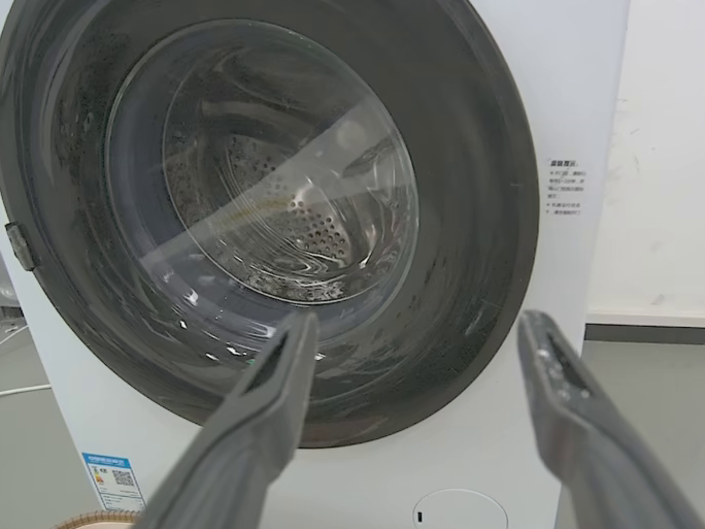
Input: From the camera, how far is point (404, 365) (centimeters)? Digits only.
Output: 47
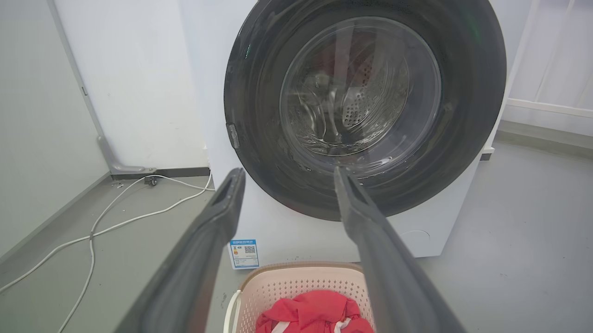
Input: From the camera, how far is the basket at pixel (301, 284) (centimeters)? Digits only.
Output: 53
